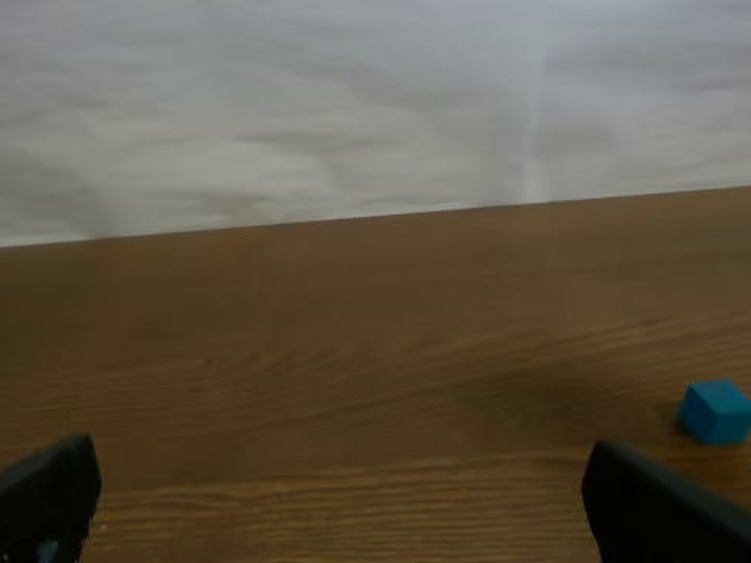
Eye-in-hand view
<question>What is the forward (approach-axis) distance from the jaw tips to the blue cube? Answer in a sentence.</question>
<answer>The approach-axis offset between the TCP and the blue cube is 17.2 cm.</answer>
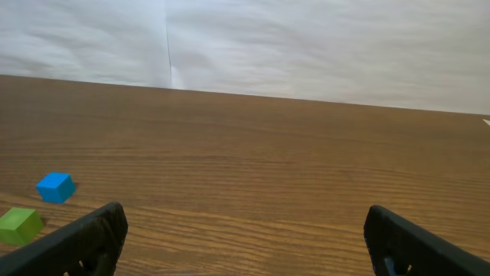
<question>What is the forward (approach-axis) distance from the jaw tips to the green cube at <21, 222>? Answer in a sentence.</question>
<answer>The approach-axis offset between the TCP and the green cube at <21, 222> is 10.8 cm.</answer>
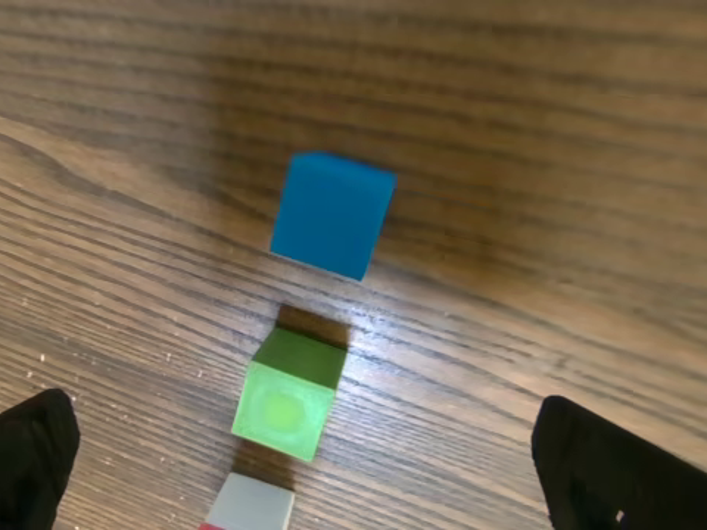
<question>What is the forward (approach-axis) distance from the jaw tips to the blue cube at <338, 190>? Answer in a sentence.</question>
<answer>The approach-axis offset between the TCP and the blue cube at <338, 190> is 4.1 cm.</answer>
